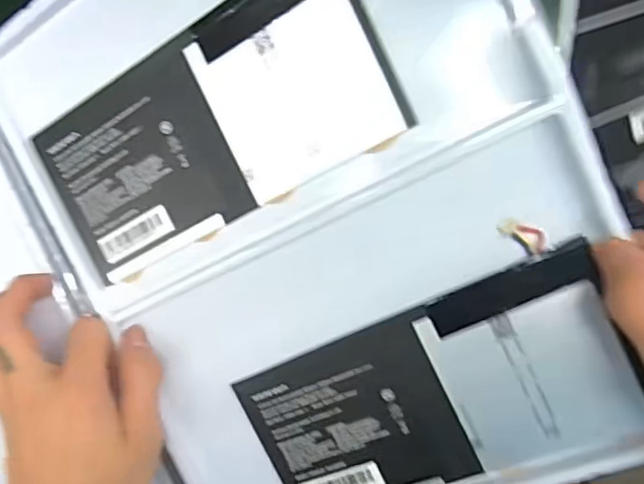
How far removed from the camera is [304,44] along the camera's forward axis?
0.277 metres

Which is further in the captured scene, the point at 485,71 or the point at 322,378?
the point at 322,378

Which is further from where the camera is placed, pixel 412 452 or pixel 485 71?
pixel 412 452

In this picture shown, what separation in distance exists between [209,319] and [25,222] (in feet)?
0.414

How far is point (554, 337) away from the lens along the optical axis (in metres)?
0.289

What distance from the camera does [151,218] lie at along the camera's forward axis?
29.3 cm

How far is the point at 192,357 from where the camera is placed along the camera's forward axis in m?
0.307

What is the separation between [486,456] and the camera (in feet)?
0.980

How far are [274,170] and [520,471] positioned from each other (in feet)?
0.614

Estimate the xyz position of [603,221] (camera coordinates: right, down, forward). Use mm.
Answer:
(110, -6, 275)

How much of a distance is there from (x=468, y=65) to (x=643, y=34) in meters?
0.067

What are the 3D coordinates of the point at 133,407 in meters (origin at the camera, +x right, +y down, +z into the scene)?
(-0.096, 0.084, 0.273)

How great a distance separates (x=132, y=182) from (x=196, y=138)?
0.137 ft

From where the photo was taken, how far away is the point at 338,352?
29.7 cm

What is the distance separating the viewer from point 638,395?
0.948 feet

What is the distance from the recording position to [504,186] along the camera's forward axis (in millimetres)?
281

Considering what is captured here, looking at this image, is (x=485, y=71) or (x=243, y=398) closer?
(x=485, y=71)

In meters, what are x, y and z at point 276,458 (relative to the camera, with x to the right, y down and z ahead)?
(-0.026, 0.119, 0.307)

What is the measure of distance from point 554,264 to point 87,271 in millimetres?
227

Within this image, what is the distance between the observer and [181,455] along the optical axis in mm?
310

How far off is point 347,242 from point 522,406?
11.2cm
